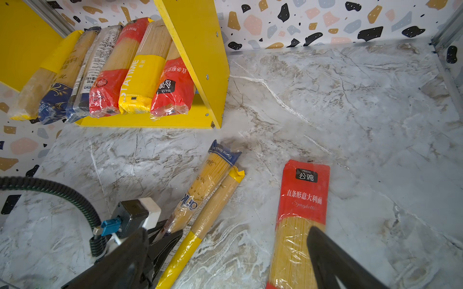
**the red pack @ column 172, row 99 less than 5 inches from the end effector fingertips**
no

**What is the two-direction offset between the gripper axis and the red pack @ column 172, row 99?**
3.6 inches to the left / 0.9 inches up

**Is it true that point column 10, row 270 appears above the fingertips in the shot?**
no

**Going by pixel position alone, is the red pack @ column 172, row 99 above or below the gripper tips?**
above

